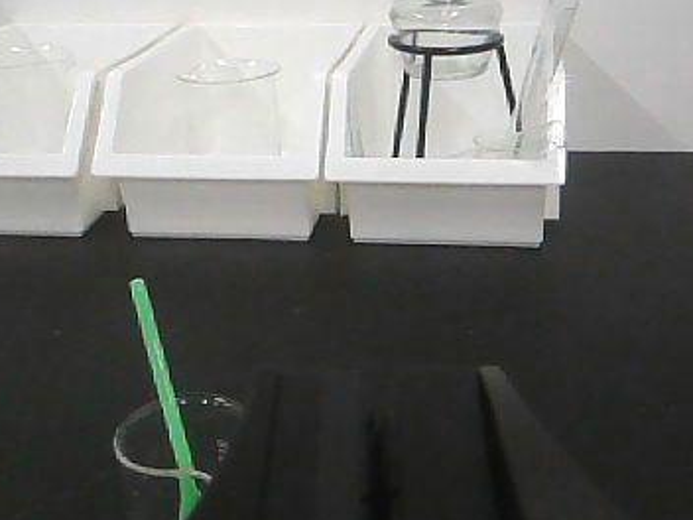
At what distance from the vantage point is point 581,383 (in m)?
0.49

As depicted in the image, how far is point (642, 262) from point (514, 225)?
0.08 metres

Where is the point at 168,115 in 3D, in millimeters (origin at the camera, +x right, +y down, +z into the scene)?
(-127, -104, 694)

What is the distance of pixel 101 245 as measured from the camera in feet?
2.22

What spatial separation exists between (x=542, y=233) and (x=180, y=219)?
0.25 metres

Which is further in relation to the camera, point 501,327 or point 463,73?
point 463,73

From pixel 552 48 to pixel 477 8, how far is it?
69 mm

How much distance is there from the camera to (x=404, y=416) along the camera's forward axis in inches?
4.15

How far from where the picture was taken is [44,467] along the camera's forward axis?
448 millimetres

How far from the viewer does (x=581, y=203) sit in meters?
0.71

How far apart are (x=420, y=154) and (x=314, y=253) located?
0.316ft

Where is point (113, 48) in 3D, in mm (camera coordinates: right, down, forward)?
(-200, -182, 832)

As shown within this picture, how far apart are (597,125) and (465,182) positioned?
0.26 metres

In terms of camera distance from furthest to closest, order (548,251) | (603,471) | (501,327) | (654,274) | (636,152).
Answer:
1. (636,152)
2. (548,251)
3. (654,274)
4. (501,327)
5. (603,471)

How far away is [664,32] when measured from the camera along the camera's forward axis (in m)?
0.77

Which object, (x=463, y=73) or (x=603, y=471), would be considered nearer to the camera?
(x=603, y=471)

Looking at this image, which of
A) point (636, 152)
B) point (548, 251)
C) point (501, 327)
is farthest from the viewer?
point (636, 152)

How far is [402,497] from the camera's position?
92 millimetres

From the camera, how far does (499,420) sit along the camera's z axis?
104 millimetres

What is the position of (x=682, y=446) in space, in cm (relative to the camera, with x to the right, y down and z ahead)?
(15.0, 8.3, 44.0)

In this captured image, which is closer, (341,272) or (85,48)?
(341,272)

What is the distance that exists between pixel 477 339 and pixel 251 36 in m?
0.40

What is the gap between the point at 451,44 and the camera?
0.63 m
